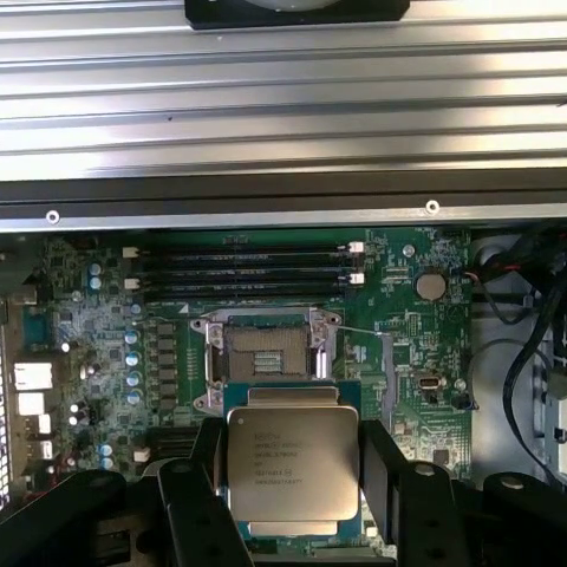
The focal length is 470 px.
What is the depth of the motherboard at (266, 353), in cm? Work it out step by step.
Real span ≈ 28.5 cm
Opposite edges: (56, 355), (469, 352)
Span in pixels = √((469 - 56)² + (355 - 352)²) = 413 px
Depth = focal length · real span / span in pixels = 470 · 28.5 / 413 = 32.4 cm
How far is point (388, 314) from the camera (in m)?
0.325
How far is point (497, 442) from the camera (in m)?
0.343
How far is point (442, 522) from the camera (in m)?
0.082
